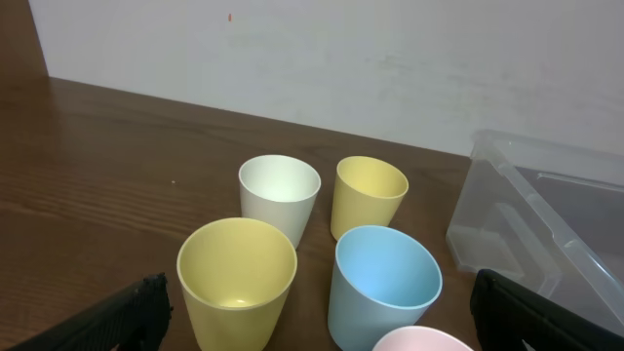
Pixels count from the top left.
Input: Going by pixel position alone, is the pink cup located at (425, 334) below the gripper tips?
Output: Yes.
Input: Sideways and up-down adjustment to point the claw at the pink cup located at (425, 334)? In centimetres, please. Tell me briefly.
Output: About 7.3 centimeters to the right and 10.9 centimeters down.
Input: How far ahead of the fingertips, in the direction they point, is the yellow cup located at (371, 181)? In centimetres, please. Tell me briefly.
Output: Approximately 24.8 centimeters.
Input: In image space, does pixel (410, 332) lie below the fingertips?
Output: Yes.
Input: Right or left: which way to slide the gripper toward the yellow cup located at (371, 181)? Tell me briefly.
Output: Hmm, right.
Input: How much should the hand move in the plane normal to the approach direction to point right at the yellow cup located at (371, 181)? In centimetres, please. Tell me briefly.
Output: It's 6.5 centimeters to the right and 9.1 centimeters down.
